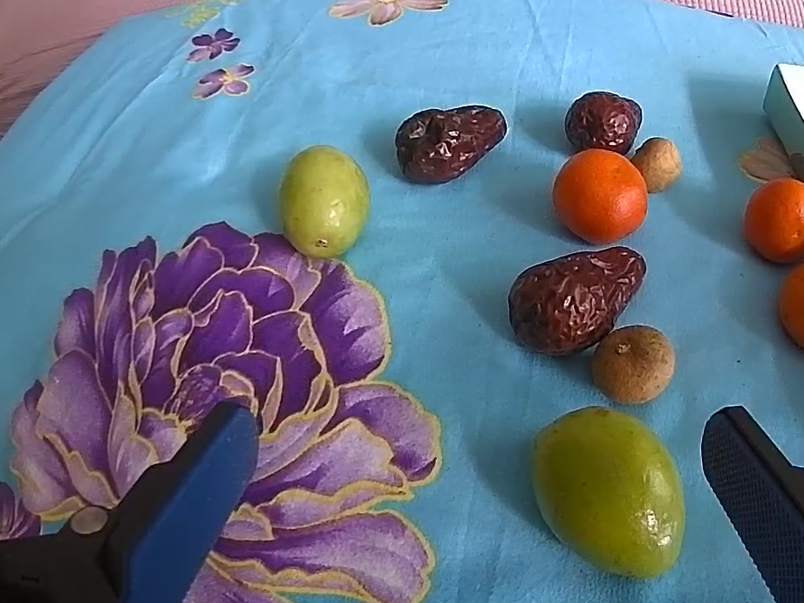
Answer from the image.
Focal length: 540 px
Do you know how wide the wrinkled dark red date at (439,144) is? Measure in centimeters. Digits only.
3.1
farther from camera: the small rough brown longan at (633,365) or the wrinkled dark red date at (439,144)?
wrinkled dark red date
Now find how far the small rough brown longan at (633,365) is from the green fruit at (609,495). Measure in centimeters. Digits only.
4.5
